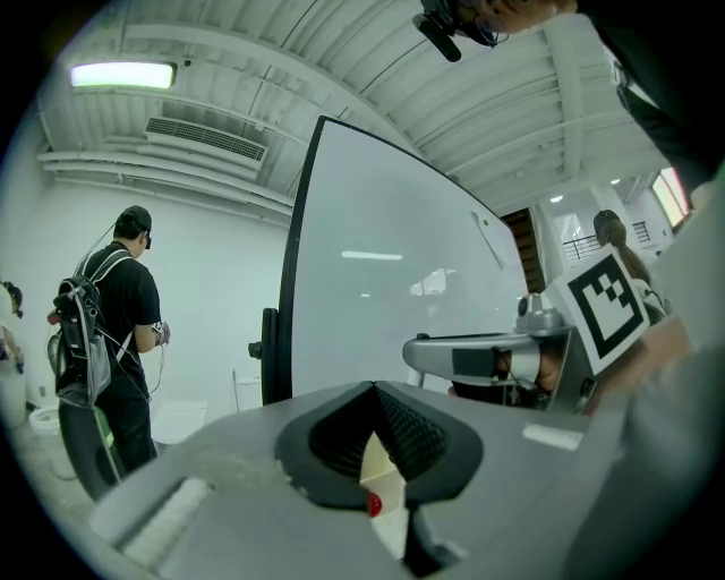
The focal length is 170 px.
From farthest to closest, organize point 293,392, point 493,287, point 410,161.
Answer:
point 493,287 → point 410,161 → point 293,392

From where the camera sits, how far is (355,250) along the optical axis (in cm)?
30.5

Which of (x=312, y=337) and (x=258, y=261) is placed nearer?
(x=312, y=337)

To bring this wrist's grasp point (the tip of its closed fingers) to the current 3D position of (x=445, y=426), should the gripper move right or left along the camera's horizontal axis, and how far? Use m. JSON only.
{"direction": "right", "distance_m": 0.025}

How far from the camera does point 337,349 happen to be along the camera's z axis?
0.826ft

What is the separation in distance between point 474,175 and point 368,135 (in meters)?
1.737

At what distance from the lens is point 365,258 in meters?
0.311

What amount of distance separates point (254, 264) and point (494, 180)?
2.873 metres

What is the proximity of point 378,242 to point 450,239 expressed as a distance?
0.258m

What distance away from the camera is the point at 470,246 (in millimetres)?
507

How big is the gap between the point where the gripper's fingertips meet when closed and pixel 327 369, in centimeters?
15.6

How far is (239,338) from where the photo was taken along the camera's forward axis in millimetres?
1618

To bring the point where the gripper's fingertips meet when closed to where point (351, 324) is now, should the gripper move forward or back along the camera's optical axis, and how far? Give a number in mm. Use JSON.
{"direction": "forward", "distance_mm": 162}

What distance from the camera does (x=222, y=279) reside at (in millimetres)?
1551

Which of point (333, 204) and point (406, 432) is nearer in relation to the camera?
point (406, 432)

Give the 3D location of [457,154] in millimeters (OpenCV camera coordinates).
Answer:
(918, -1376, 1310)

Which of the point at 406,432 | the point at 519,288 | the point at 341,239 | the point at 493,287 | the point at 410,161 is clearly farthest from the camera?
the point at 519,288

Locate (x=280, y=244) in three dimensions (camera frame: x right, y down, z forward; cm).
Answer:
(-105.1, -60.0, 195.8)

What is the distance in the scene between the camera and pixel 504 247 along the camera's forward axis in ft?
2.273

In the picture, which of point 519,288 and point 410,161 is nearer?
point 410,161

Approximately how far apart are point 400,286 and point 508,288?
0.601m

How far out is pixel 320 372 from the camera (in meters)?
0.232

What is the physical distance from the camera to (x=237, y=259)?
1.657 metres

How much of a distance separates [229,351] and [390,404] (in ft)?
7.082

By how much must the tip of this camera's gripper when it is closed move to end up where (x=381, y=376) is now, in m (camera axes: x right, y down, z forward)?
(0.020, 0.091, 0.164)

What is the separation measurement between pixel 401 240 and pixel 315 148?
0.965 feet

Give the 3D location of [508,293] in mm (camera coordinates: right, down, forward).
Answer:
(596, 7, 592)
